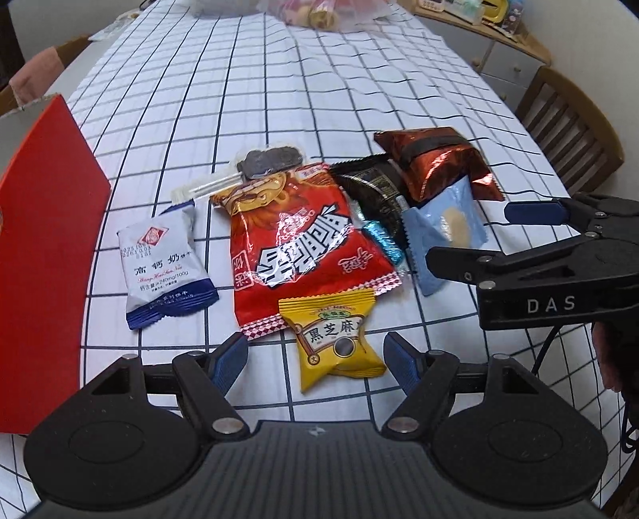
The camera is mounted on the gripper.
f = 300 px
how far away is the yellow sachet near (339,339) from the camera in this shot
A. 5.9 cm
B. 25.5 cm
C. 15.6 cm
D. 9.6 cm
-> C.
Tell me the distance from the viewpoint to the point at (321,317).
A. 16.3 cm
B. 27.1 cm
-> A.
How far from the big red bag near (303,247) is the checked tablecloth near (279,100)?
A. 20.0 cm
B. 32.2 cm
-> A.
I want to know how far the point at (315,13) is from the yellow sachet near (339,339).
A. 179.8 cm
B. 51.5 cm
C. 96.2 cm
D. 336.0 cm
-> B.
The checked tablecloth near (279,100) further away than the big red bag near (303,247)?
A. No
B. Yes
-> B.
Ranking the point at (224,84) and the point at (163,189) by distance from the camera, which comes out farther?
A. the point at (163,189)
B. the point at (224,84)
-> B.
